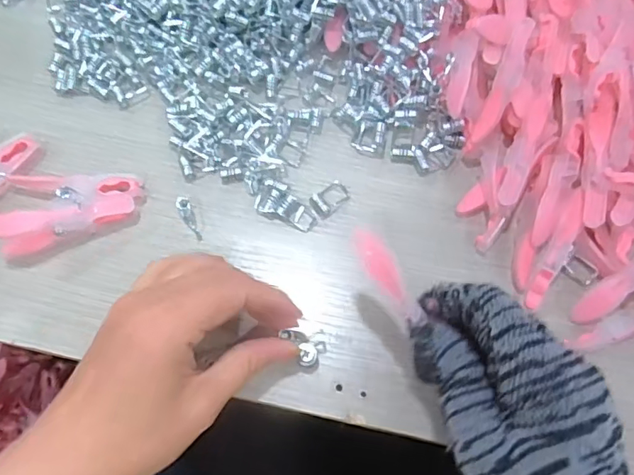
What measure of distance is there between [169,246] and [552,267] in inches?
8.67

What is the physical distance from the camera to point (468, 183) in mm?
324

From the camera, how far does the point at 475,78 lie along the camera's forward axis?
0.33 m

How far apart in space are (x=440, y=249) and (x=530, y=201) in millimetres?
59

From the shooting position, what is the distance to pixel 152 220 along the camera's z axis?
0.32 m

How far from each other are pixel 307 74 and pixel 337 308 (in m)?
0.16

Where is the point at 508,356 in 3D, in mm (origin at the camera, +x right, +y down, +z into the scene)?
(78, 49, 216)

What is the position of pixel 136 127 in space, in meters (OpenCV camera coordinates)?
(-0.116, -0.071, 0.341)

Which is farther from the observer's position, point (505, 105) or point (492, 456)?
point (505, 105)

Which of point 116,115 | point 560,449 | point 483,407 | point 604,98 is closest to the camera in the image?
point 560,449

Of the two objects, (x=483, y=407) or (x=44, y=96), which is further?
(x=44, y=96)

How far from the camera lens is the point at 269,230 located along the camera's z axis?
0.32m

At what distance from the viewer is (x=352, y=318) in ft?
0.98

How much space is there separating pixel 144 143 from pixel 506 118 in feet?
0.74

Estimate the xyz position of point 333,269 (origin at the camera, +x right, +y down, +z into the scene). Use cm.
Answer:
(1.0, 1.8, 31.0)

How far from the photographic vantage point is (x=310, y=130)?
339 millimetres

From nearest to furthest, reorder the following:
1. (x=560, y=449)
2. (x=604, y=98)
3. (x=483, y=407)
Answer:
(x=560, y=449) → (x=483, y=407) → (x=604, y=98)

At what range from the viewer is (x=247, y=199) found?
324 mm

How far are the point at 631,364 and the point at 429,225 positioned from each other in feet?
0.43

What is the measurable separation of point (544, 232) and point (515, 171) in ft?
0.13

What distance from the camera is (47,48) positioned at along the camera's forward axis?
0.36 metres

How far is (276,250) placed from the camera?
0.31 m

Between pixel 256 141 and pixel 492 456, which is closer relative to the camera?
pixel 492 456
